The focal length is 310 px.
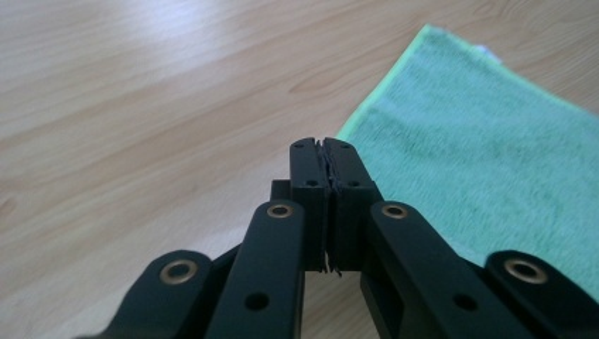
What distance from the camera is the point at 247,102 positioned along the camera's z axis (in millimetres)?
188

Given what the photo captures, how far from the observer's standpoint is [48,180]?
0.491 ft

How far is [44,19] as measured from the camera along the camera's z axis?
19.9 centimetres

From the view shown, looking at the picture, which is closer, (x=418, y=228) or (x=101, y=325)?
(x=418, y=228)

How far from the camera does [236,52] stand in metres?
0.207

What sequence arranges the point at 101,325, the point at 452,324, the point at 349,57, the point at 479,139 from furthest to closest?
the point at 349,57, the point at 479,139, the point at 101,325, the point at 452,324

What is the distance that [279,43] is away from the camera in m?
0.217

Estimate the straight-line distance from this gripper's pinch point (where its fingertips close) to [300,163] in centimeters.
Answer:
1.2

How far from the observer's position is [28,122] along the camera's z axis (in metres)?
0.163

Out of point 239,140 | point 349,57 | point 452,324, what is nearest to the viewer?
point 452,324

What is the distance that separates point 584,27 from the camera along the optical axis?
0.917 ft

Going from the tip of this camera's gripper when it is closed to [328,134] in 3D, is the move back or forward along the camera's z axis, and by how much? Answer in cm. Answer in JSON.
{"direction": "forward", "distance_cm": 7.2}

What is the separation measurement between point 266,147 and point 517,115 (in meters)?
0.179

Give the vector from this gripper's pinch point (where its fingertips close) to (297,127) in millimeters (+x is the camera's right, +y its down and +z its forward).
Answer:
(-11, -27, 72)

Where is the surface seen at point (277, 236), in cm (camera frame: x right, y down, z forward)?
(-0.5, 1.5, 6.9)

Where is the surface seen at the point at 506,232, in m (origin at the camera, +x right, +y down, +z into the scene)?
(0.115, 0.035, 0.169)

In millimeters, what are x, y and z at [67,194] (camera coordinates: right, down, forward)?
(-113, 12, 148)

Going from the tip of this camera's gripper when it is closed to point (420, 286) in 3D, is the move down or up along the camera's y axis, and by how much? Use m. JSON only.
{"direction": "down", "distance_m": 0.019}

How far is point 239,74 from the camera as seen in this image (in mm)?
198

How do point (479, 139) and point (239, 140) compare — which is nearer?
point (239, 140)

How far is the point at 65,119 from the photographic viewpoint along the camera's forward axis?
0.546 ft

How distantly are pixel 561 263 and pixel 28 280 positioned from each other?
258mm

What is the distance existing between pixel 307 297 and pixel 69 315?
0.099 meters

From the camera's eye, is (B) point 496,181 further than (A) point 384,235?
Yes

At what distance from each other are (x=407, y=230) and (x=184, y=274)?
0.164 feet

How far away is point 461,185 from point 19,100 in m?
0.254

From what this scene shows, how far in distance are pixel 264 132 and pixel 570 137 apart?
0.687 feet
